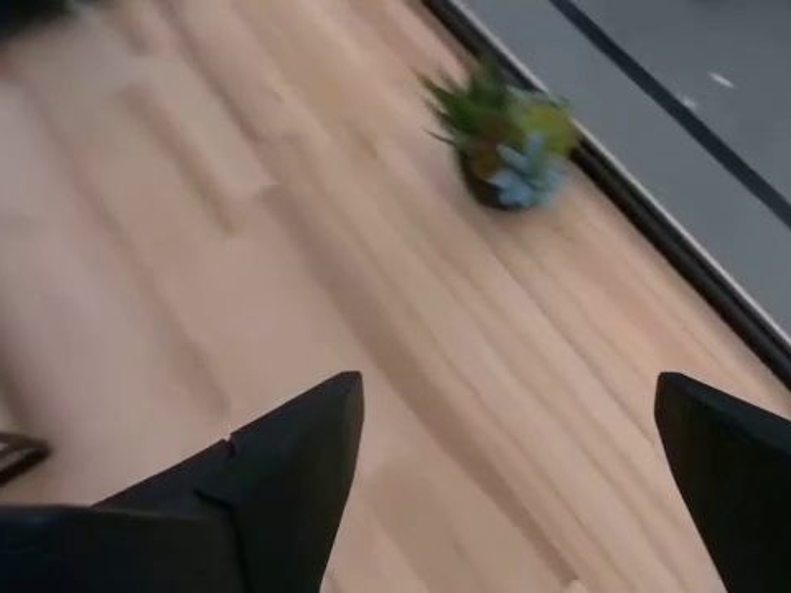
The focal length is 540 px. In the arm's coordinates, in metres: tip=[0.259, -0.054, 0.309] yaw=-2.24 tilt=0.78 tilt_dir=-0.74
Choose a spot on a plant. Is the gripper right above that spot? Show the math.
Plant: pixel (508, 126)
Spot straight below the gripper: (450, 501)
Gap right in the picture ≈ 0.039 m
Gap up in the picture ≈ 0.273 m
Picture right, in the arm's axes = (cos(yaw), sin(yaw)) = (cos(-2.24), sin(-2.24)) = (-0.620, -0.784)
Picture up, in the arm's axes = (-sin(yaw), cos(yaw)) = (0.784, -0.620)
Move = gap right × picture right + gap up × picture up = 0.039 × (-0.620, -0.784) + 0.273 × (0.784, -0.620) = (0.190, -0.200) m
Target = tip + move = (0.259, -0.054) + (0.190, -0.200) = (0.449, -0.254) m
Distance to move = √(0.190² + (-0.200)²) = 0.276 m
Lined up (within 0.02 m)? 0.276 ≥ 0.02, so no
